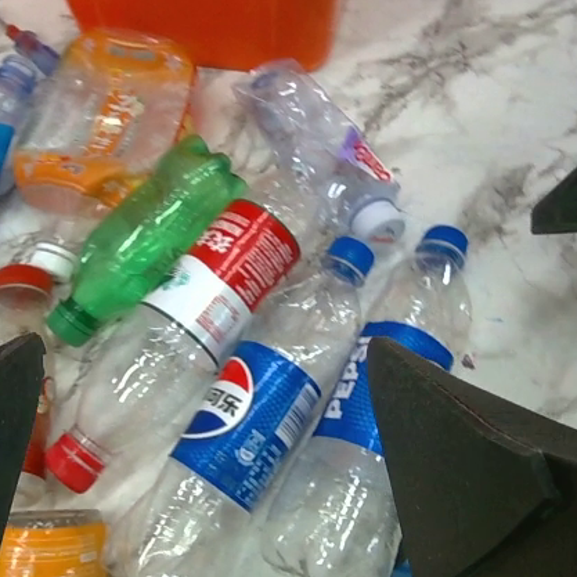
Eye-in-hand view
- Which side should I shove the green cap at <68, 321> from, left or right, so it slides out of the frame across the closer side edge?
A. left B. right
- B
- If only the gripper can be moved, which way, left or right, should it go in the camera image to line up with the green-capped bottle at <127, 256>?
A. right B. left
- B
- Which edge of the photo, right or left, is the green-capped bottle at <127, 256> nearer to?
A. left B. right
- A
